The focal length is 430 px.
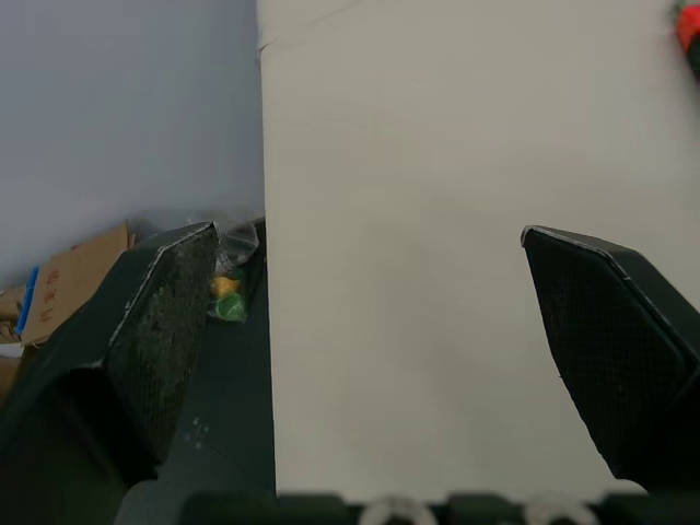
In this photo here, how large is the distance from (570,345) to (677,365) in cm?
2.4

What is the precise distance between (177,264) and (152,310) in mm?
11

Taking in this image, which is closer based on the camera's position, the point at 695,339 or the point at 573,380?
the point at 695,339

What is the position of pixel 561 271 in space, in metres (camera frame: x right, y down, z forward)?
(0.042, 0.002, 0.084)

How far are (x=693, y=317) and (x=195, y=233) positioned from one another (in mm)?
87

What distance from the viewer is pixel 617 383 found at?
6.8 cm

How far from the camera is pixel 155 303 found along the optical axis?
0.067 m

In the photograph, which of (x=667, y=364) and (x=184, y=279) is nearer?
(x=667, y=364)

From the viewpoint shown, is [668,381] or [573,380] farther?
[573,380]

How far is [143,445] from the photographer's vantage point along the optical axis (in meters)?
0.063

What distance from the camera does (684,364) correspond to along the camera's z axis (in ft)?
0.185

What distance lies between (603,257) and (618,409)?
25 mm

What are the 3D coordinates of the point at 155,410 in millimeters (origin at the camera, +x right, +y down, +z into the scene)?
(-30, 23, 66)

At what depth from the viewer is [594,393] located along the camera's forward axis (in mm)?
73

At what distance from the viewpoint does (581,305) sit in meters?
0.077

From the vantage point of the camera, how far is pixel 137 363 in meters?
0.062

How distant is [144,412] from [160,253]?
2.5 centimetres

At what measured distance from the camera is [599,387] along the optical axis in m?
0.072

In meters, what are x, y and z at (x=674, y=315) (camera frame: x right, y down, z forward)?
(0.047, 0.008, 0.061)

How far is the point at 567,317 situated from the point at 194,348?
0.238ft

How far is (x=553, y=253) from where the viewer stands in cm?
8.8
